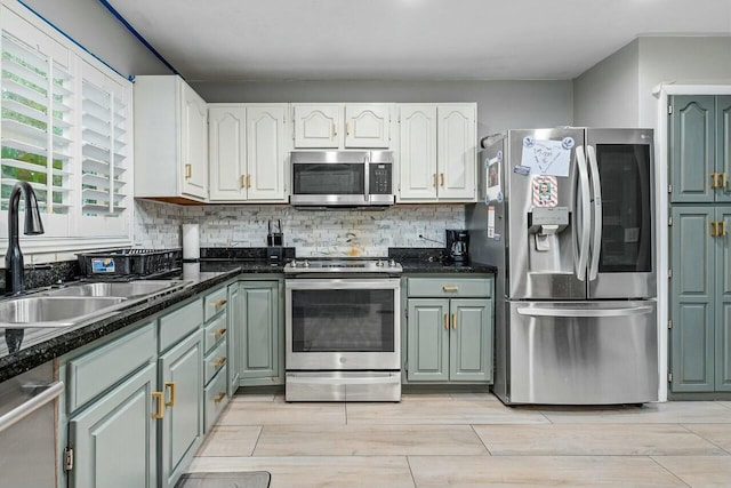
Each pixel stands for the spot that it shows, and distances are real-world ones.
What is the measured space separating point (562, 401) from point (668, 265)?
1.12 metres

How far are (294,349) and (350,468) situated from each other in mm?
1075

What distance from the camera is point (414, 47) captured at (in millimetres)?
3254

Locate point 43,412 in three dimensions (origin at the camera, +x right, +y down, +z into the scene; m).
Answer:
(-0.74, 0.38, 1.10)

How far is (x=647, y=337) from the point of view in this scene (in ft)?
9.89

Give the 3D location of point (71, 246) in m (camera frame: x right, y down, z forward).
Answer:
(-1.42, 0.01, 2.32)

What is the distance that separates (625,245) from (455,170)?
4.16 feet

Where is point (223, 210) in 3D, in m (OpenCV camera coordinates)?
(-1.17, -0.27, 3.96)

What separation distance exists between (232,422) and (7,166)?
1782 millimetres

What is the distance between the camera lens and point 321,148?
11.8ft

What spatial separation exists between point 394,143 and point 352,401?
1.88m

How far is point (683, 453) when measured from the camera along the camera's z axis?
2.46 m

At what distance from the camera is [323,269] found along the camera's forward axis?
3195 millimetres

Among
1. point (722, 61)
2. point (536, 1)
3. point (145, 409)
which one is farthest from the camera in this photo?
point (722, 61)

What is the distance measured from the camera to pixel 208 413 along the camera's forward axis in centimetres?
247

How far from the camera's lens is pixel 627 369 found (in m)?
3.01

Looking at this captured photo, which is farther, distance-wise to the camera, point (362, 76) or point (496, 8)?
point (362, 76)

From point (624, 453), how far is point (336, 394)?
1685mm

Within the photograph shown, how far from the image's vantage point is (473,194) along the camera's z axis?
11.9ft

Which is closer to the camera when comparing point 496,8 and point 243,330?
point 496,8

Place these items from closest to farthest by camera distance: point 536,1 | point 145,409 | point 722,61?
point 145,409 → point 536,1 → point 722,61

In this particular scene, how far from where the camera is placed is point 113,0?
2598mm
